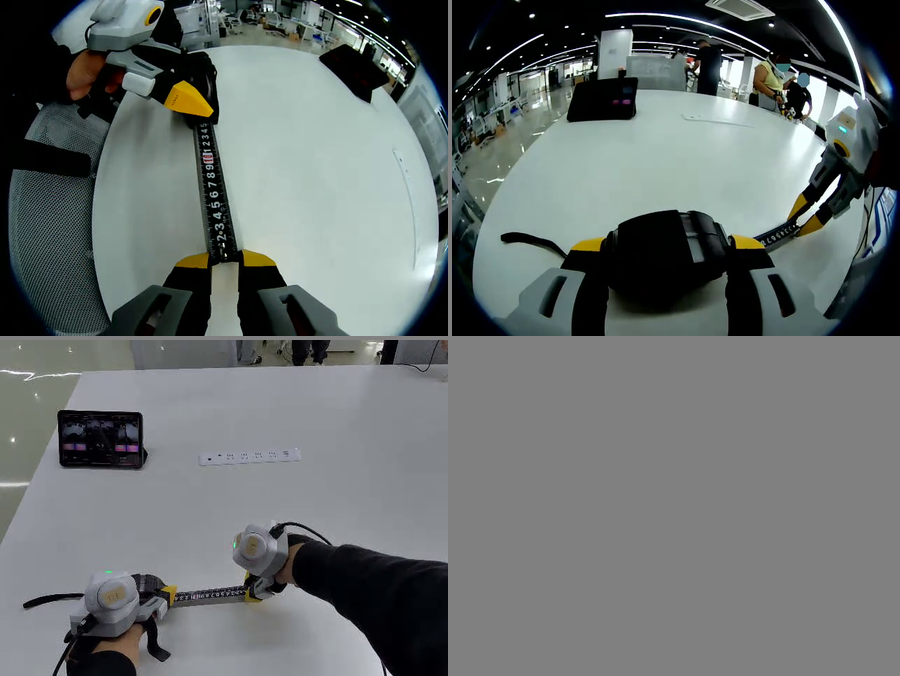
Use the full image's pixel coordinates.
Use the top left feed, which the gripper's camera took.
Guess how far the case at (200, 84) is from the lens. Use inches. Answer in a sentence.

In camera coordinates, the case at (200, 84) has a depth of 5.7 in.

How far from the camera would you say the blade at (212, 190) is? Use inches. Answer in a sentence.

The distance from the camera to the blade at (212, 190) is 4.9 in.

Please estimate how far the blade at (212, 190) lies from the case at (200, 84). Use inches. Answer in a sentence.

From the blade at (212, 190) to the case at (200, 84) it is 4.8 in.

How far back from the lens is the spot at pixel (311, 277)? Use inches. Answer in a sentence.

Judging by eye, the spot at pixel (311, 277) is 4.2 in from the camera.

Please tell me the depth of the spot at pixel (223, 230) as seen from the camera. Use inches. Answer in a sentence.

The spot at pixel (223, 230) appears at a camera distance of 4.4 in.

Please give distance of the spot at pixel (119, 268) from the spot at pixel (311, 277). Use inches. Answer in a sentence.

In the real scene, the spot at pixel (119, 268) and the spot at pixel (311, 277) are separated by 8.5 in, point to point.

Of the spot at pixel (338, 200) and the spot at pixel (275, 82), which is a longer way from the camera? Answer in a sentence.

Between the spot at pixel (338, 200) and the spot at pixel (275, 82), the one lying at greater depth is the spot at pixel (275, 82).

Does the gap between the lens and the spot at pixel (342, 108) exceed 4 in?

Yes

